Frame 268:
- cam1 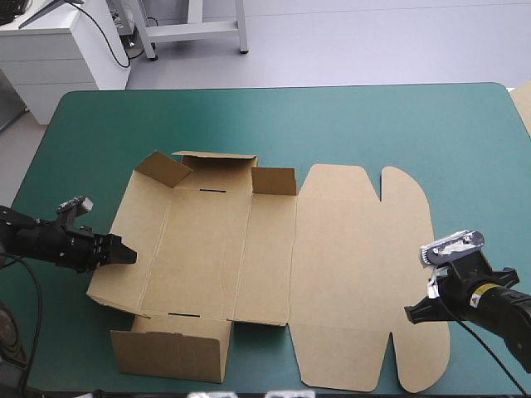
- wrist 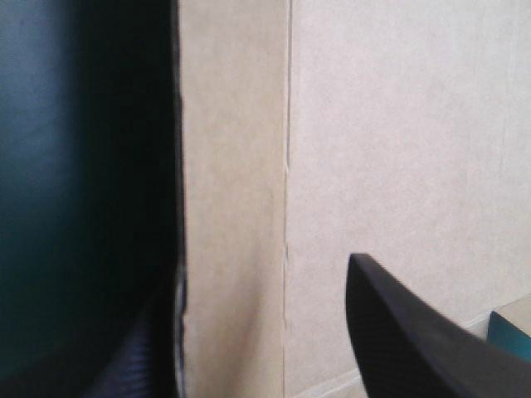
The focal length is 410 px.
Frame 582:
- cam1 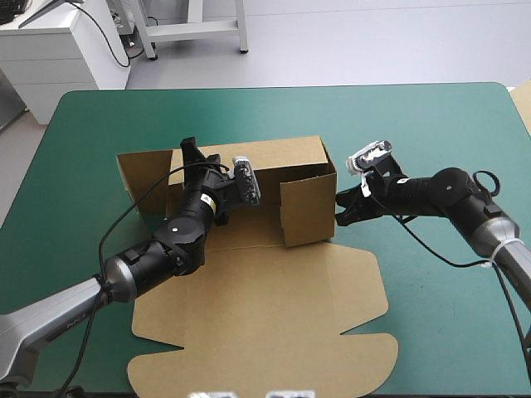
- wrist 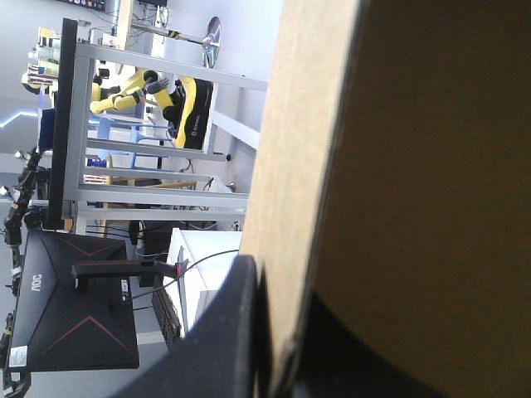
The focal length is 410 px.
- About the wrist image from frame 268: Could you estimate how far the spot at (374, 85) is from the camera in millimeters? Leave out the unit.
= 194
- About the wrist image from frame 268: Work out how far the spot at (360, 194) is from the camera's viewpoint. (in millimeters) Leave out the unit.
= 201
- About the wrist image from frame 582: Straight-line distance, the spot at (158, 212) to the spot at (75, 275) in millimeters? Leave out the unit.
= 958
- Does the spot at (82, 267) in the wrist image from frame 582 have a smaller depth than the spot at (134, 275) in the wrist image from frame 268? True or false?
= false
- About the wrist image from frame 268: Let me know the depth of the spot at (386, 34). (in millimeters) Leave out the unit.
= 192
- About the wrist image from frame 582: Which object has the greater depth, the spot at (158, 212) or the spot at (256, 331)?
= spot at (158, 212)
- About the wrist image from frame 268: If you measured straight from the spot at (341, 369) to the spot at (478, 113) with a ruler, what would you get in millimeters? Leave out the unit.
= 162
